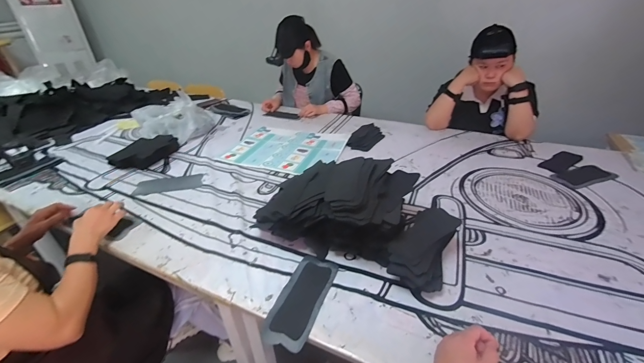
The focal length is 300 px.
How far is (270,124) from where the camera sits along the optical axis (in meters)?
1.562

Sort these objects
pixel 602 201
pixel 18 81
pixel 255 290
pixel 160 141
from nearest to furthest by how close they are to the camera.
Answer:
pixel 255 290
pixel 602 201
pixel 160 141
pixel 18 81

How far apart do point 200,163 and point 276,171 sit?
336 millimetres

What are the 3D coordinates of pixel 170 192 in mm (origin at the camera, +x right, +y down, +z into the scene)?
(-538, 39, 1058)

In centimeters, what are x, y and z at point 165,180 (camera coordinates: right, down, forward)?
(-59.8, -0.5, 114.0)

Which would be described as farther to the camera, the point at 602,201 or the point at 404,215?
the point at 602,201

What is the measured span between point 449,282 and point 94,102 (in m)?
2.072

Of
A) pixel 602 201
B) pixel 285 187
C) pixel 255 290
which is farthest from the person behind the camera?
pixel 602 201

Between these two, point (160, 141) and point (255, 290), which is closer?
point (255, 290)

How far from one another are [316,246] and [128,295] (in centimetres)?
60.0

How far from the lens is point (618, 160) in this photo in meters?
1.265

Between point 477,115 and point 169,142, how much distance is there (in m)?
1.498

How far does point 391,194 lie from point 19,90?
99.71 inches

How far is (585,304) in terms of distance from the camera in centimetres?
67.0

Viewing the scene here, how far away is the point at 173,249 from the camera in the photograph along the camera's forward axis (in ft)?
2.675

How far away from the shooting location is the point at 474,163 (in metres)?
1.202

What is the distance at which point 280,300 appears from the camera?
2.191 feet

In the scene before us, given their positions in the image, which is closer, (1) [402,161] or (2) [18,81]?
(1) [402,161]

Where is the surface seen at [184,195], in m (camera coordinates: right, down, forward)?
(-0.477, 0.050, 1.028)

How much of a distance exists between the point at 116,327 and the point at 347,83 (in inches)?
61.42

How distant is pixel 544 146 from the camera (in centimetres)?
135.1

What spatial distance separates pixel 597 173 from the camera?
117.3 cm

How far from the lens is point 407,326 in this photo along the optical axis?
61.3cm
